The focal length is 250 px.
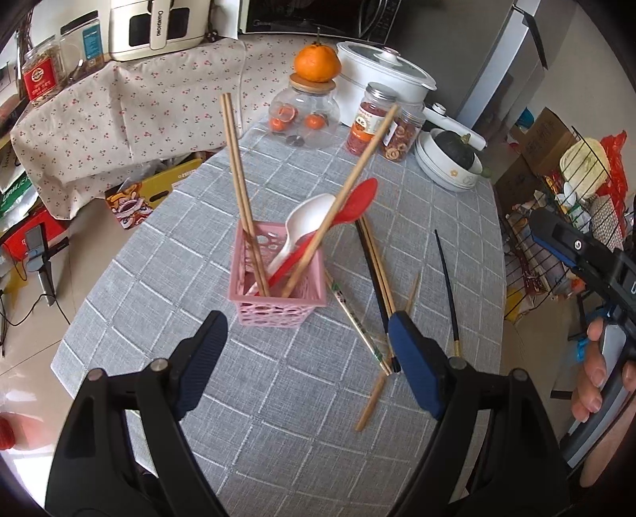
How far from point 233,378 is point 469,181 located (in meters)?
0.550

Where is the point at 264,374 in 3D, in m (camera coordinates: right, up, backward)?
(-0.046, -0.135, -0.239)

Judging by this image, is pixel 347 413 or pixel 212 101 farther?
pixel 212 101

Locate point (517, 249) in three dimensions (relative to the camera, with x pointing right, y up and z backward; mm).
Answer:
(601, 2, -506)

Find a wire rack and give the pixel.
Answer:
(576, 187)

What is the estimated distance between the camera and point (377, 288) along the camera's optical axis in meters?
0.312

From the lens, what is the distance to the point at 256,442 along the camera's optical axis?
0.647 ft

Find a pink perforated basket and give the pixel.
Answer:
(278,294)

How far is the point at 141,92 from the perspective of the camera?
355 mm

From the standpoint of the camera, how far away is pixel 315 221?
0.203m

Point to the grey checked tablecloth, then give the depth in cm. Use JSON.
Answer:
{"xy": [278, 418], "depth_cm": 21.7}

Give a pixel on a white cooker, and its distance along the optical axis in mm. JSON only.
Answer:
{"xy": [382, 80], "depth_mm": 366}

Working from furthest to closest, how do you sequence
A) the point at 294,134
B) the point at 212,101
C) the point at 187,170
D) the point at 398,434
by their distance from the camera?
the point at 187,170, the point at 212,101, the point at 294,134, the point at 398,434

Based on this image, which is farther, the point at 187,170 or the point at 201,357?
the point at 187,170

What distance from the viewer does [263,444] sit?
19.7 centimetres

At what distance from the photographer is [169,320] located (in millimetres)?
243

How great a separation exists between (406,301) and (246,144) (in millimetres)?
376

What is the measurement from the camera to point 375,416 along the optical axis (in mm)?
233

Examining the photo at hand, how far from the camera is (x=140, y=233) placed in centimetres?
28.6

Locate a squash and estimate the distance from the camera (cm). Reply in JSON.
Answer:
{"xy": [456, 147], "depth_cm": 39.7}

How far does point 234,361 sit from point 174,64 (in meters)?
0.562

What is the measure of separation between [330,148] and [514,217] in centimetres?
56.4

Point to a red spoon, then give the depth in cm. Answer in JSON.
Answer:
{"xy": [350, 207], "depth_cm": 19.0}
